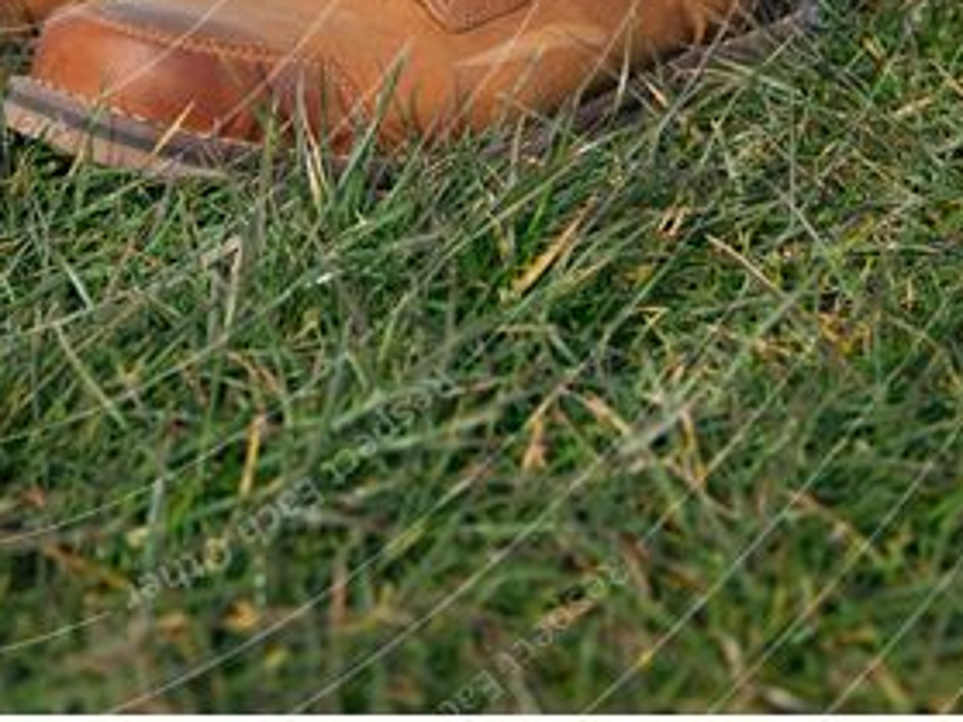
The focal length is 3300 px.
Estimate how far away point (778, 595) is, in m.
0.979
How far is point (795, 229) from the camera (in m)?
1.130
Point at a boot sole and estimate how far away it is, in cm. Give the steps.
Location: (239, 157)
Edge pixels: (12, 129), (819, 19)
Apparent span = √((819 − 12)² + (129 − 19)²) = 814 px
Real span ≈ 29.1 cm
Distance = focal length × real span ÷ apparent span = 3300 × 29.1 ÷ 814 = 118.0 cm
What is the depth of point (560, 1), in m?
1.240
